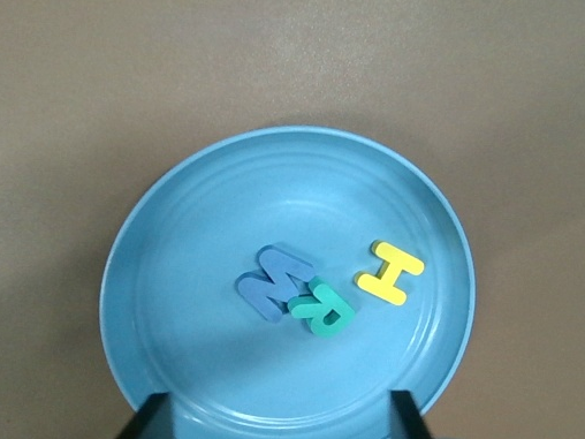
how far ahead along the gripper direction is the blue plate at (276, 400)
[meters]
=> 0.099
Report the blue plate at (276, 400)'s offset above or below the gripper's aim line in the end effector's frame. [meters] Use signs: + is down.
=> 0.047
